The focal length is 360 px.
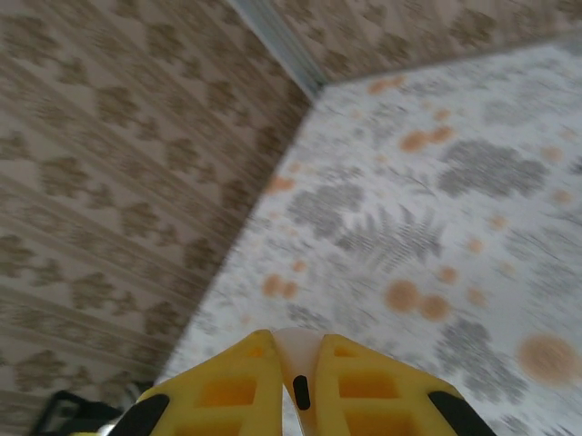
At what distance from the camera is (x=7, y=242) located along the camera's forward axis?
0.514m

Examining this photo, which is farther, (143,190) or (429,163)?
(143,190)

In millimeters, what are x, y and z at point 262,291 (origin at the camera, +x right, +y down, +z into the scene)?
(-50, 117, 565)

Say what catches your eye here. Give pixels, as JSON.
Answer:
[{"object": "tiny white plastic earbud", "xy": [297, 363]}]

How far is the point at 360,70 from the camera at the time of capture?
74.0cm

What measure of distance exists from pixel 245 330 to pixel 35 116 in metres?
0.443

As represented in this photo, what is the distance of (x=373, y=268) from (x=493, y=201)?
0.160m

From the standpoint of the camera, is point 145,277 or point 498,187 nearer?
point 498,187

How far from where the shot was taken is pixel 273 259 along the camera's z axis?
588 millimetres

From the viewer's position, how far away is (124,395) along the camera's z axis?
0.652 metres

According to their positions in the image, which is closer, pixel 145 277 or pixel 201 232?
pixel 145 277

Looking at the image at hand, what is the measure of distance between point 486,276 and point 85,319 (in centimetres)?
60.7

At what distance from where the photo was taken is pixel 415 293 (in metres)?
0.403

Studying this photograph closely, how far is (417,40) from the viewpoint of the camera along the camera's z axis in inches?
23.87

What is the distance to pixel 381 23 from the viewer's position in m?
0.611

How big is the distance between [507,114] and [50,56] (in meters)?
0.642

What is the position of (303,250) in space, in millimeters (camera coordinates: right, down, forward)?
(15, 51, 554)

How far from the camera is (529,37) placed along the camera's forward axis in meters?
0.504
